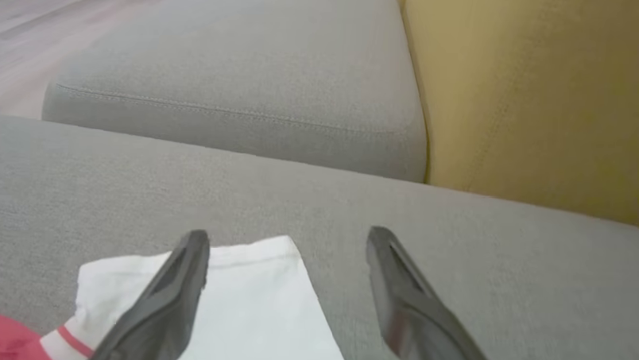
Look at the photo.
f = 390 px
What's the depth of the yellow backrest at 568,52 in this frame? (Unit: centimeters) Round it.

About 38 cm

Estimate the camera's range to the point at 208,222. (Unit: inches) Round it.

About 11 in

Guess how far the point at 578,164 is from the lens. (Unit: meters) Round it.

About 0.43 m

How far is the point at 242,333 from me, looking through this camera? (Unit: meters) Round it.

About 0.20 m

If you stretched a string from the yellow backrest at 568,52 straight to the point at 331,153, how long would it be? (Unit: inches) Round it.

About 10 in

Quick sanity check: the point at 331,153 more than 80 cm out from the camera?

No

